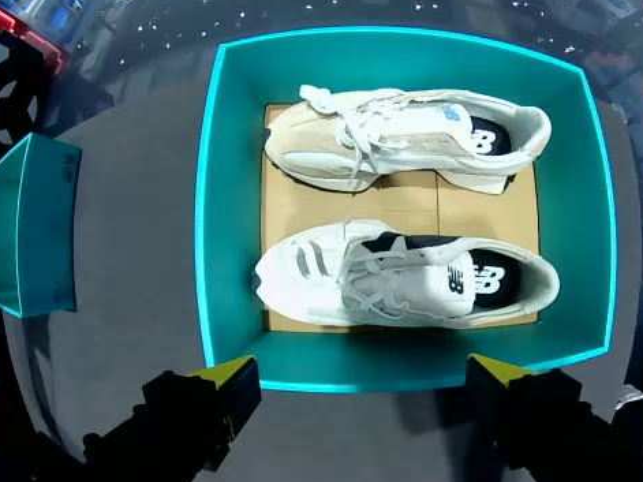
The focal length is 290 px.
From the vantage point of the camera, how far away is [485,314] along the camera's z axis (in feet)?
0.727

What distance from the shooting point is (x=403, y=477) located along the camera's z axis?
12.25 inches

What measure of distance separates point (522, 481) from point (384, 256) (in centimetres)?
50.3

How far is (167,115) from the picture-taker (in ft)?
1.244

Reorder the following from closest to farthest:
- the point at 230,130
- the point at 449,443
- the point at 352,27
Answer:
the point at 352,27 → the point at 230,130 → the point at 449,443

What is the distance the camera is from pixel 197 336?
35.7 cm

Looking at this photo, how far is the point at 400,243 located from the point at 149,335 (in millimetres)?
382

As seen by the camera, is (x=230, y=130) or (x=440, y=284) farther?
(x=230, y=130)

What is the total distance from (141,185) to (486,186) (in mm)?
476

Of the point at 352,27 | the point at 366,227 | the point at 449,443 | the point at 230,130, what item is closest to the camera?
the point at 352,27

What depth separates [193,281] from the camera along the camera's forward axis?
36.0 cm

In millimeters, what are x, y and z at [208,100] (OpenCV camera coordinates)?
(-101, -120, 215)

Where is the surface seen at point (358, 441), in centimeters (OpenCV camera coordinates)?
(4.1, 27.2, 32.3)

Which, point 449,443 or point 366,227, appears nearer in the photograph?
point 366,227

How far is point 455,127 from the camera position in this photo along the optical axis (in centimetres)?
22.4

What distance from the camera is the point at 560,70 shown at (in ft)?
0.591

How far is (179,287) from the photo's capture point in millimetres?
362

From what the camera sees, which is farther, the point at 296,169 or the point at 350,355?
the point at 296,169

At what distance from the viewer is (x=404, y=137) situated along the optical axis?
224 millimetres

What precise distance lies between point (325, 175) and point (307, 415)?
0.301m

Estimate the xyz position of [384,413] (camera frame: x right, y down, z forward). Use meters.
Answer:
(0.075, 0.223, 0.321)

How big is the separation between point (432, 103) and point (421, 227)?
14.3 centimetres

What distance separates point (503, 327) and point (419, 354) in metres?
0.138
